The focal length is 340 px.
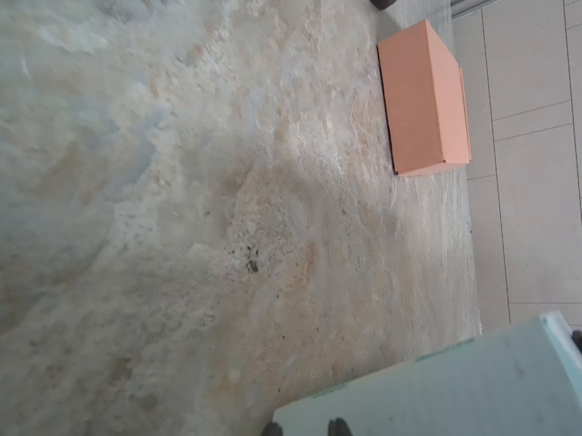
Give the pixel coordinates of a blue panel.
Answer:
[464, 420]

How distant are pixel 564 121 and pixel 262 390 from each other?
711 millimetres

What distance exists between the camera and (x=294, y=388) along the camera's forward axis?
152mm

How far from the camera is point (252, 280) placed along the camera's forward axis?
0.140m

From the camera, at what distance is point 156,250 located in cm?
10.8

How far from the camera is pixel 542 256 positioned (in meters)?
0.605

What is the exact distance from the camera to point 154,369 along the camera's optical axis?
0.334 ft

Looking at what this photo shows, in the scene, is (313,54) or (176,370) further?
(313,54)

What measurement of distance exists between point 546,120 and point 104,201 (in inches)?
29.24

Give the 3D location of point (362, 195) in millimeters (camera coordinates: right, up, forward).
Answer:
(51, 14, 238)

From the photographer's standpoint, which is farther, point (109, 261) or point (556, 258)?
point (556, 258)

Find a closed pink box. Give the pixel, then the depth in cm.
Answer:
(422,99), 27.1 cm

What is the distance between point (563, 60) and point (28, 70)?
0.775 m

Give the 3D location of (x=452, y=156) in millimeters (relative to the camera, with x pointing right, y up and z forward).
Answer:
(142, 50, 294)

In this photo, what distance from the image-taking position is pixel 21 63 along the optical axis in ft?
0.287

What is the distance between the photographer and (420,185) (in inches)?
14.22

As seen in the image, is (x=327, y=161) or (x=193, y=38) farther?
(x=327, y=161)

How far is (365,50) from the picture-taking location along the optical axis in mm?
269

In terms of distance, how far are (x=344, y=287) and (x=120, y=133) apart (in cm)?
14.3
